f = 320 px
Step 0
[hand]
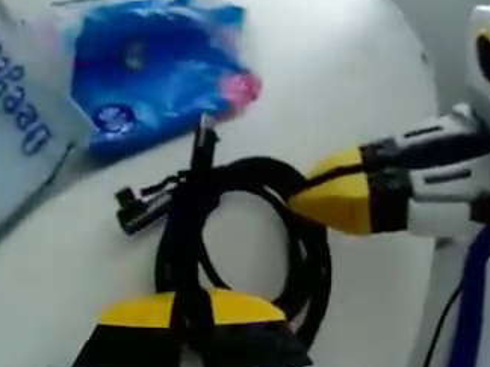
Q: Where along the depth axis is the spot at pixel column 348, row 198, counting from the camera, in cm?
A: 15.2 centimetres
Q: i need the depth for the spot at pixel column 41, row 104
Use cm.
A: 10.5 centimetres
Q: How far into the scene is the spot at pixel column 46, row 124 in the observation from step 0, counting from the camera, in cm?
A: 10.6 centimetres
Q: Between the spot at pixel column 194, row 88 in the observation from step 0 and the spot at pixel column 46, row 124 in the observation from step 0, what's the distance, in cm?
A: 9.1 centimetres
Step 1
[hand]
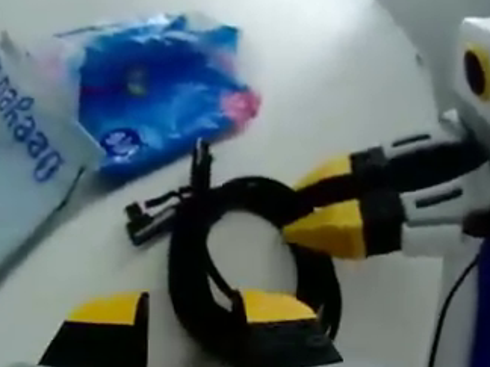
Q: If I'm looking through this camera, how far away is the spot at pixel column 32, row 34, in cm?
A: 15.3 centimetres
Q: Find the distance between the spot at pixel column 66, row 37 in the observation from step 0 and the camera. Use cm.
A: 10.9 centimetres
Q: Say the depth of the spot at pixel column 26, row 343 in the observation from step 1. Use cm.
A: 9.2 centimetres
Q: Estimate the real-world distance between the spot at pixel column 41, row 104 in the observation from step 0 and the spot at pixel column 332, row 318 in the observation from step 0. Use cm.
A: 20.7 centimetres
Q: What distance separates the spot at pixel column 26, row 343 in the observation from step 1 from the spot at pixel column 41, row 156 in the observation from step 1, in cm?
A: 7.9 centimetres
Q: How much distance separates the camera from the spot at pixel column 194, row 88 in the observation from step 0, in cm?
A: 17.7 centimetres
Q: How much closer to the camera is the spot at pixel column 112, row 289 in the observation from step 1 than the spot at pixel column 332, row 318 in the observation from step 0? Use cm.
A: 7.4 centimetres
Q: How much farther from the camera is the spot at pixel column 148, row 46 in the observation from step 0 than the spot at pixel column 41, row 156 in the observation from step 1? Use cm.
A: 4.2 centimetres
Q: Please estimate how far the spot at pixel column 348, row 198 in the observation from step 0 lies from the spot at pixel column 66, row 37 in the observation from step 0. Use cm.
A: 14.8 centimetres
